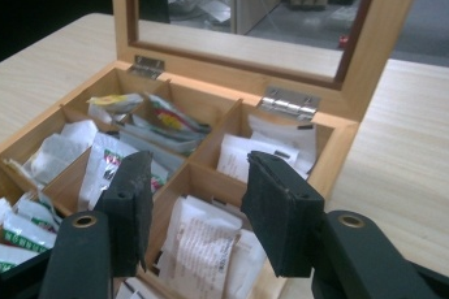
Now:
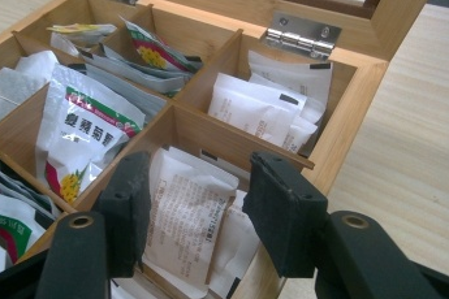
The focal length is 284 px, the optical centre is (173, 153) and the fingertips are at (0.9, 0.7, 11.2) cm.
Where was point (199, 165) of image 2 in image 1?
[211, 210]
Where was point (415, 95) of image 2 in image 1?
[401, 143]
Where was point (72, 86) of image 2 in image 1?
[109, 149]
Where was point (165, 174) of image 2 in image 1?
[184, 218]
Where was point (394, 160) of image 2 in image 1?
[385, 201]
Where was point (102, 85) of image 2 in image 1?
[132, 147]
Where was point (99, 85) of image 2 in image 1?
[130, 148]
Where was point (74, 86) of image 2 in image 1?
[111, 149]
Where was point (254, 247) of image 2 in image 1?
[258, 276]
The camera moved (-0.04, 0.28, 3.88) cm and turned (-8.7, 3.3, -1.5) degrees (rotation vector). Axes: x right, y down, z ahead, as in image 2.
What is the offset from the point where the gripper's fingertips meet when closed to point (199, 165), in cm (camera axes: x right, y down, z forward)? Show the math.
Match in image 1: (211, 210)
Lens distortion: small
Without the rotation = (211, 210) rotated by (8.7, -3.3, 1.5) degrees = (193, 167)
Disparity in x = 193 - 199 = -6 px, too small to triangulate
Estimated depth ≈ 13.2 cm
Right of the camera = (x - centre x) · depth / focal length = (199 - 173) · 13.2 / 284 = 1.2 cm
Down from the camera = (y - centre y) · depth / focal length = (165 - 153) · 13.2 / 284 = 0.6 cm
From the fingertips = (right, down, depth) - fingertips = (1.2, 0.6, 13.2) - (0.9, 0.7, 11.2) = (0.3, -0.1, 2.0) cm
Between the fingers? no
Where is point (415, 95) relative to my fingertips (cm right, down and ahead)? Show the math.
Match in image 1: (401, 143)
Lens distortion: small
Without the rotation = (401, 143) rotated by (8.7, -3.3, 1.5) degrees = (379, 106)
Disparity in x = 379 - 415 = -36 px
Pixels from centre = 379 - 173 = 206 px
Depth = (focal length · move right - pixels from centre · move ahead) / disparity = (284 · (-0.04) - 206 · 3.88) / (-36) = (-11.36 - 799.28) / (-36) = -810.64 / (-36) = 22.5 cm
Right of the camera ≈ 19.4 cm
Down from the camera ≈ -4.6 cm
From the fingertips = (right, down, depth) - fingertips = (19.4, -4.6, 22.5) - (0.9, 0.7, 11.2) = (18.5, -5.3, 11.3) cm
Between the fingers? no
